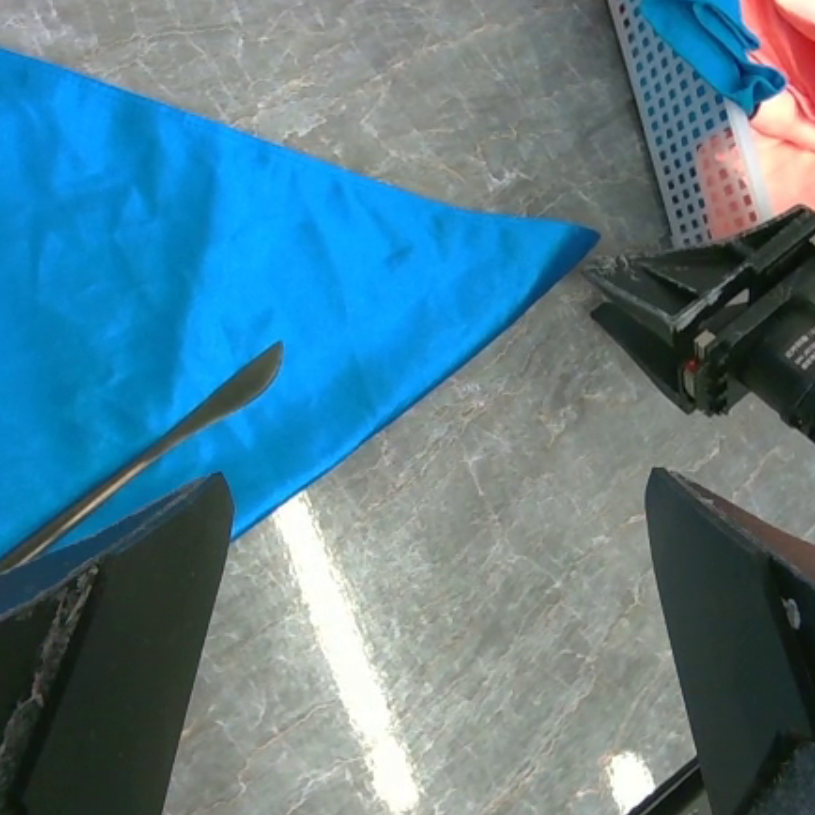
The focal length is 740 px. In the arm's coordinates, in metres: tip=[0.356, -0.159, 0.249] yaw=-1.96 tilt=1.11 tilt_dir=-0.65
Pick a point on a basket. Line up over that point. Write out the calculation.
Basket: at (699, 136)
Going straight down, the gripper lands at: (213, 507)
Error right in the picture ≈ 0.275 m
Error up in the picture ≈ 0.233 m
Picture right, in the arm's axes = (cos(yaw), sin(yaw)) = (cos(-1.96), sin(-1.96)) = (-0.379, -0.925)
Picture up, in the arm's axes = (-sin(yaw), cos(yaw)) = (0.925, -0.379)
Move = error right · picture right + error up · picture up = 0.275 · (-0.379, -0.925) + 0.233 · (0.925, -0.379) = (0.111, -0.343) m
Goal = tip + move = (0.356, -0.159) + (0.111, -0.343) = (0.467, -0.502) m
Length of the move = √(0.111² + (-0.343)²) = 0.361 m
Lined up before the move (within 0.02 m)? 0.361 ≥ 0.02, so no
